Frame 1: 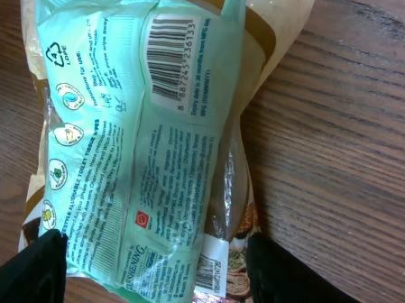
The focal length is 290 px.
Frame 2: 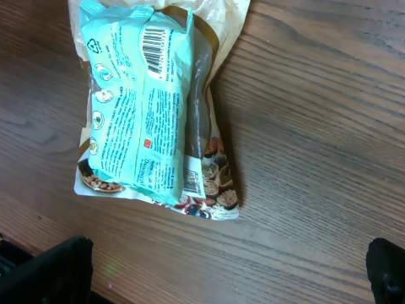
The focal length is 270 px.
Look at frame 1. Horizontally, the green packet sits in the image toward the left.
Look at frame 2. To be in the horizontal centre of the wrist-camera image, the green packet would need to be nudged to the right.
